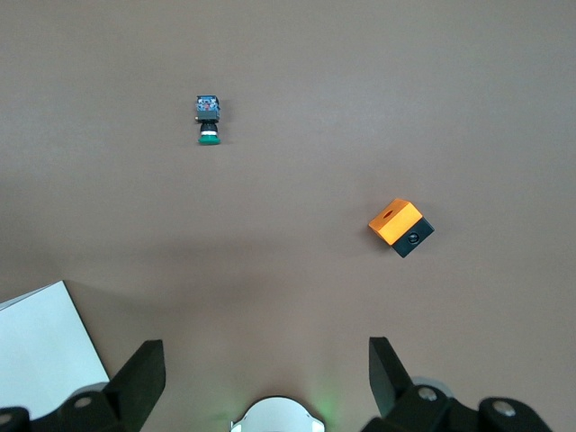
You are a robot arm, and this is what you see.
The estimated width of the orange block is 75 mm.
